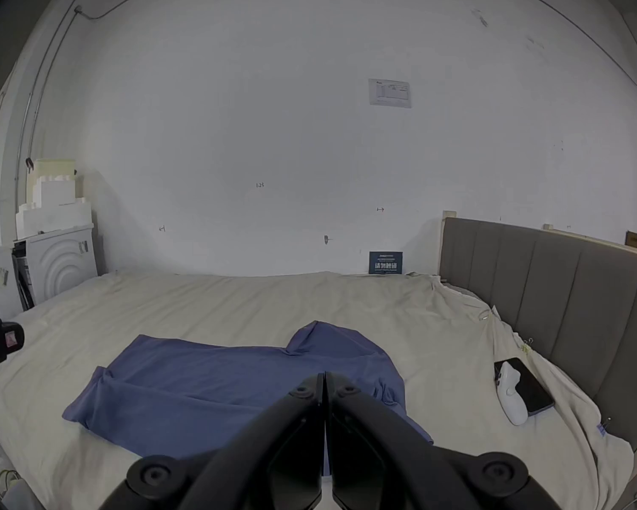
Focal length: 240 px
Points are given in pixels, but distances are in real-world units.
From pixel (175, 244) to pixel (346, 265) it is 0.99 m.
From pixel (293, 92) to pixel (291, 166) it is 0.41 m.
From pixel (482, 202) to pixel (391, 185) it is 0.53 m.
Measured from the camera, the farther of pixel (271, 283) and pixel (346, 265) is pixel (346, 265).
The scene depth at pixel (293, 92) is 1.08 m.
The camera is separated from pixel (391, 185) by 1.14 m.
The depth of pixel (291, 166) is 1.15 m.
Relative to the camera, pixel (482, 202) sits at a depth of 1.11 m.
